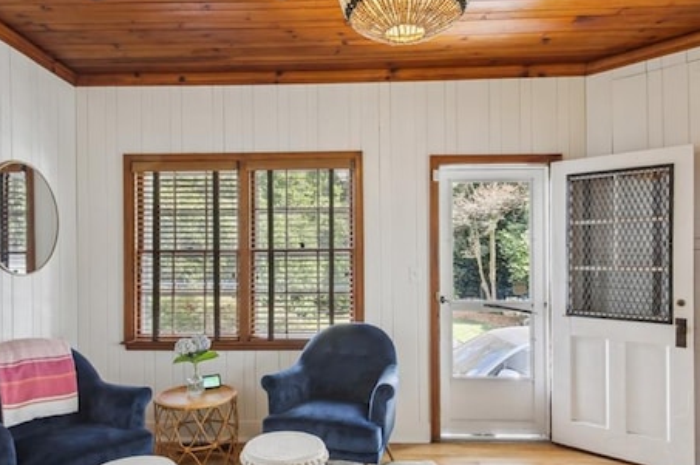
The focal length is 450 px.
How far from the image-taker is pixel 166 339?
10.8 ft

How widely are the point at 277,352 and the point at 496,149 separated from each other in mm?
2213

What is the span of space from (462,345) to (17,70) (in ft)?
11.6

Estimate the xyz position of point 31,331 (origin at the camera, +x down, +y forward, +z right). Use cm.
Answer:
(64, 279, -206)

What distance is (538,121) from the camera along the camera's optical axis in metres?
3.44

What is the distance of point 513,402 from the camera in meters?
3.38

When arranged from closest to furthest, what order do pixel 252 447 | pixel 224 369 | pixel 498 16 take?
pixel 252 447 < pixel 498 16 < pixel 224 369

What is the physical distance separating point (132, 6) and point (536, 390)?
3.66 meters

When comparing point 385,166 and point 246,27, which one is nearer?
point 246,27

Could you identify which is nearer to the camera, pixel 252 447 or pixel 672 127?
pixel 252 447

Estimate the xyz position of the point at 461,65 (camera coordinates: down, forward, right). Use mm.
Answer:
(-1203, 3418, 801)

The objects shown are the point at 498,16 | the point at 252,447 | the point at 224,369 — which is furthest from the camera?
the point at 224,369

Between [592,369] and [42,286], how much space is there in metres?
3.81

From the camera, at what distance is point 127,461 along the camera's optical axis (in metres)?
1.90

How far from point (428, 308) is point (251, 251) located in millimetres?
1391

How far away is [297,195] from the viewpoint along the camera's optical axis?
342 cm

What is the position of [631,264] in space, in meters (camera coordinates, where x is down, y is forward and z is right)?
(0.23, 3.09, 1.87)

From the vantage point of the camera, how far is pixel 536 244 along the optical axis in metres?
3.44

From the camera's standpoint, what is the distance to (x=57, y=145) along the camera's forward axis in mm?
3189

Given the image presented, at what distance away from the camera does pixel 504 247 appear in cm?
345

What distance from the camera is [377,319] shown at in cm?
333

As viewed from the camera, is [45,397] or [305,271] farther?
[305,271]

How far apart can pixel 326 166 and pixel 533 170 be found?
5.10 ft
